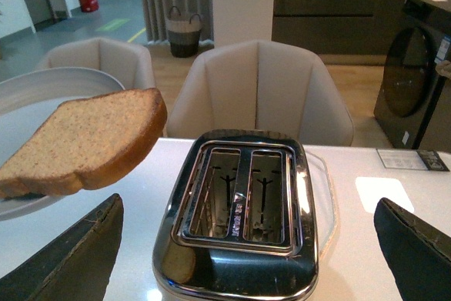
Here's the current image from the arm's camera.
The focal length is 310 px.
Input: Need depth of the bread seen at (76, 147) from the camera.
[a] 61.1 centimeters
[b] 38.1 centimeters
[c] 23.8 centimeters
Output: [c]
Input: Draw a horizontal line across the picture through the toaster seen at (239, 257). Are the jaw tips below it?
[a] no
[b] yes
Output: [a]
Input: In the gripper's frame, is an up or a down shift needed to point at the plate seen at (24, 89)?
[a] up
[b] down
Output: [b]
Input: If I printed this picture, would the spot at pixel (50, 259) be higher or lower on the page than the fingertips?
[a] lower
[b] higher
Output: [a]
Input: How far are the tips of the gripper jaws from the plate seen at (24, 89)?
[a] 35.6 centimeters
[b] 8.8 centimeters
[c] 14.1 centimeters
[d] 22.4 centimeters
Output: [a]
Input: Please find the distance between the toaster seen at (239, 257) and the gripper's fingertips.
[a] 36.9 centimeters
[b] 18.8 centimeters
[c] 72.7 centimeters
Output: [b]
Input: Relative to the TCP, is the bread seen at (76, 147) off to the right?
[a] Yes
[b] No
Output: [b]
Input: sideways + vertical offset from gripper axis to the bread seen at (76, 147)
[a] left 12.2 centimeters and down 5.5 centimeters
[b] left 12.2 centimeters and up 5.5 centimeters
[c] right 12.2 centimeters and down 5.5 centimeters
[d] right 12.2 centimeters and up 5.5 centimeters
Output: [a]
